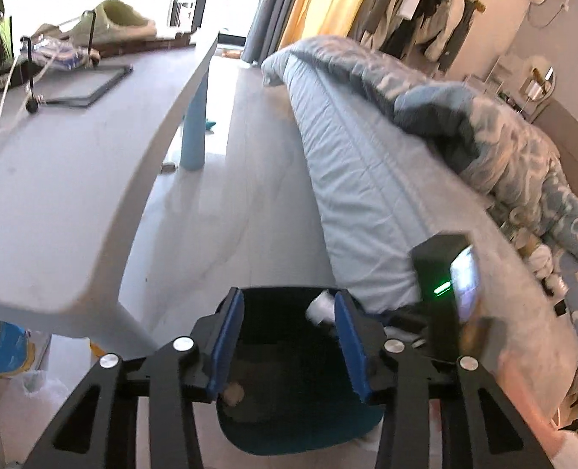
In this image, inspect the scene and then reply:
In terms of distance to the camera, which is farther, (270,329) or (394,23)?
(394,23)

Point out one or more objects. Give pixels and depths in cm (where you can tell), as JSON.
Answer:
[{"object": "dark bin", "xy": [291, 437]}, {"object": "white table", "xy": [56, 202]}, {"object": "blue quilt", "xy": [498, 139], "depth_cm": 29.5}]

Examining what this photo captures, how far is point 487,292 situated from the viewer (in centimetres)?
23.5

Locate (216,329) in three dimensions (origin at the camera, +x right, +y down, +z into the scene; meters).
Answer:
(-0.026, 0.035, 0.089)

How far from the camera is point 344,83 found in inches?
21.37

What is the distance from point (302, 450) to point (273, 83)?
1450mm

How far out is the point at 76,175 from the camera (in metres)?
0.15

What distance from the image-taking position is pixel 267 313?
0.40m

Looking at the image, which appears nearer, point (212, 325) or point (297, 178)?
point (212, 325)

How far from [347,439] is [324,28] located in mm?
2052

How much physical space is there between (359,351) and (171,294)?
58.6 centimetres

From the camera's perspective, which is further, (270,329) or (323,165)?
(323,165)

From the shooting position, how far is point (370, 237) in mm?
404

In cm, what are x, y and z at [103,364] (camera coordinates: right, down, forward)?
(-6.0, 4.2, 6.1)

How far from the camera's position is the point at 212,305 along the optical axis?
0.59 m

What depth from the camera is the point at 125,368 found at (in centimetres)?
6.6

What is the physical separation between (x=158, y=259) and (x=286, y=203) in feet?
1.45

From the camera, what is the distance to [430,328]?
14.3 centimetres
